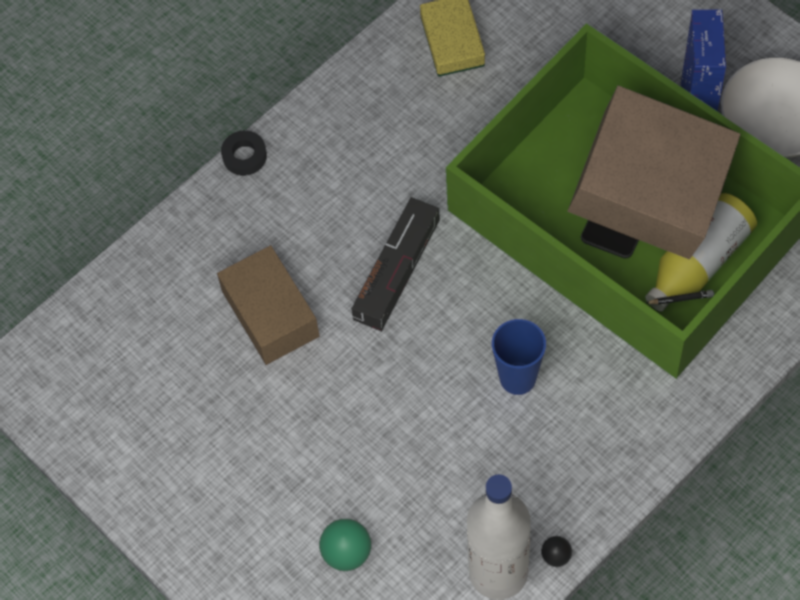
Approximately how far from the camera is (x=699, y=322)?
2.488m

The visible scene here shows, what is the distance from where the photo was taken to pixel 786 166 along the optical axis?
258.4cm

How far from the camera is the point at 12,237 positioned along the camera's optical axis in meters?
3.429

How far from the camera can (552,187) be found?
2.719 metres

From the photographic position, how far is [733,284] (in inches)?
98.82

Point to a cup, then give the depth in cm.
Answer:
(518, 354), 258.4 cm

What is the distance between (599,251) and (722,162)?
8.74 inches

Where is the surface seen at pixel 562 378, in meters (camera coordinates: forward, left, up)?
(2.593, -0.216, -0.105)

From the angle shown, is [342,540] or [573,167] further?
[573,167]

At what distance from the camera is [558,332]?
8.606 ft

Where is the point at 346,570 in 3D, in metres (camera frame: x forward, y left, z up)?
(2.456, 0.068, -0.341)

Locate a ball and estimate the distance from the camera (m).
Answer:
(556, 551), 2.446 m

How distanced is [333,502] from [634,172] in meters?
0.581

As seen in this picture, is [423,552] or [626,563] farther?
[626,563]

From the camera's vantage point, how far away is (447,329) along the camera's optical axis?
2633mm

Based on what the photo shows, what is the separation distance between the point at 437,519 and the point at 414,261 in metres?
0.367

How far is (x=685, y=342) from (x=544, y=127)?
0.436 metres

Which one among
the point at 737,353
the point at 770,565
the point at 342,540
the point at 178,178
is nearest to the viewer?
the point at 342,540

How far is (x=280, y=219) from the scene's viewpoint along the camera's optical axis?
107.06 inches
